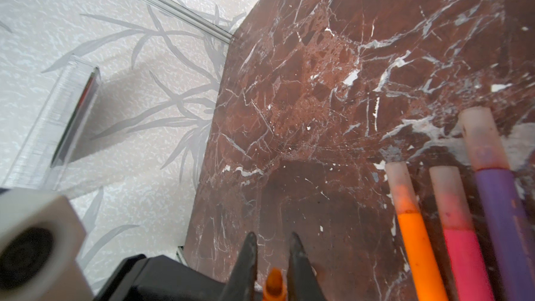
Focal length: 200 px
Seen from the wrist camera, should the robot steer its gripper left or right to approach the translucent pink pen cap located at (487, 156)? Right
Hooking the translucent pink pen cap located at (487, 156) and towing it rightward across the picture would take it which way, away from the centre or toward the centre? Away from the centre
